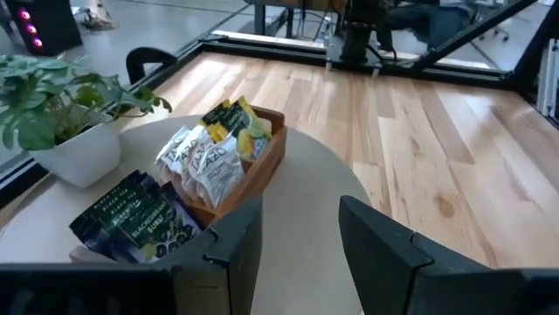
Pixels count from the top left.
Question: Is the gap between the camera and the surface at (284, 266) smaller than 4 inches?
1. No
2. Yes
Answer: 1

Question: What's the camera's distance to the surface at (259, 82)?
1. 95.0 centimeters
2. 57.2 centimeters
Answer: 2

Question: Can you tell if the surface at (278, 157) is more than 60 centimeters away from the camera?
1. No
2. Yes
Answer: 1

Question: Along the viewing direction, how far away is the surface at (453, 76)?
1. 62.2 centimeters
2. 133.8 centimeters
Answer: 1

